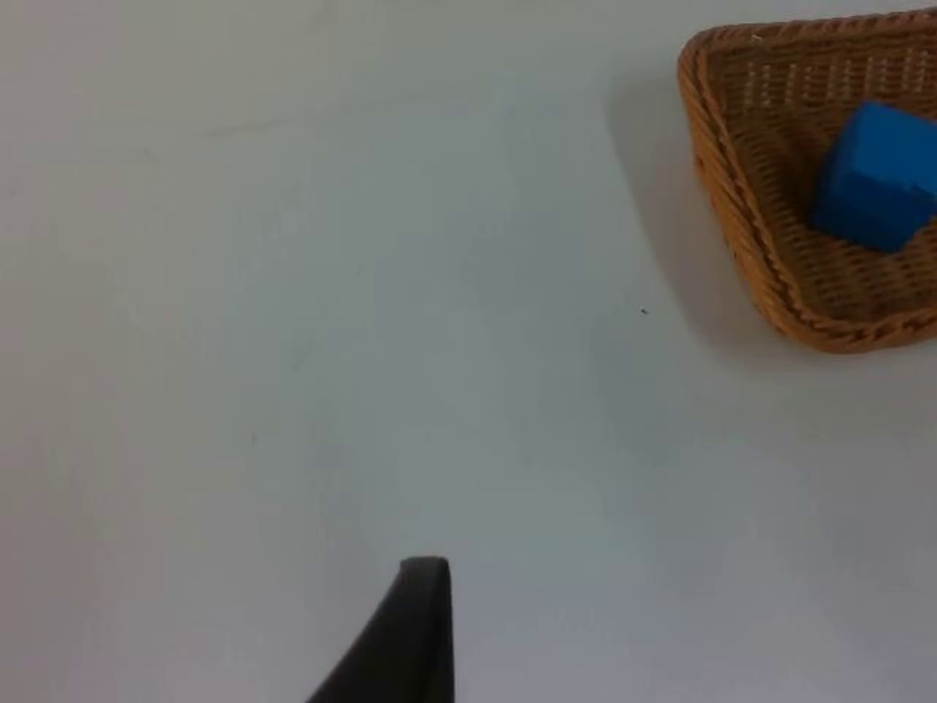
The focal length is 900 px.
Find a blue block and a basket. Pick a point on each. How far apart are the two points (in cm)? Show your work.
Blue block: at (876, 191), depth ≈ 46.0 cm
Basket: at (772, 91), depth ≈ 51.9 cm
Gap across the image ≈ 7.6 cm
Depth gap = 51.9 − 46.0 = 5.9 cm
Distance = √(gap across the image² + depth gap²) = √(7.6² + 5.9²) = 9.6 cm
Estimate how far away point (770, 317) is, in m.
0.437
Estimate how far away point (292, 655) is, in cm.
38.9
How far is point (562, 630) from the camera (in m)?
0.405
